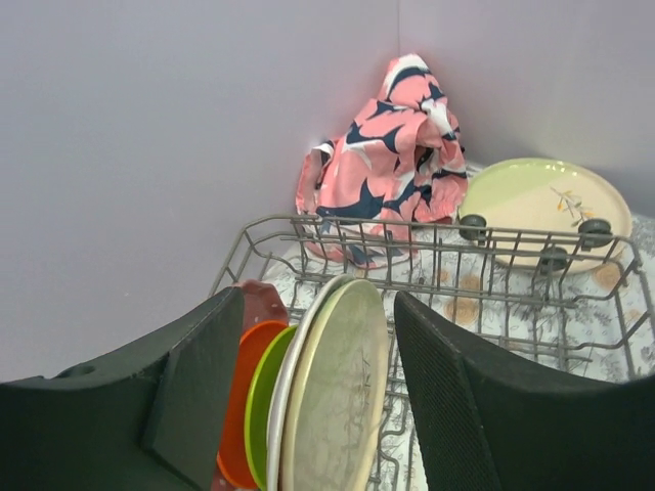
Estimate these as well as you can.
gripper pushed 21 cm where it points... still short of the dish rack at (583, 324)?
nope

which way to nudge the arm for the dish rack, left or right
right

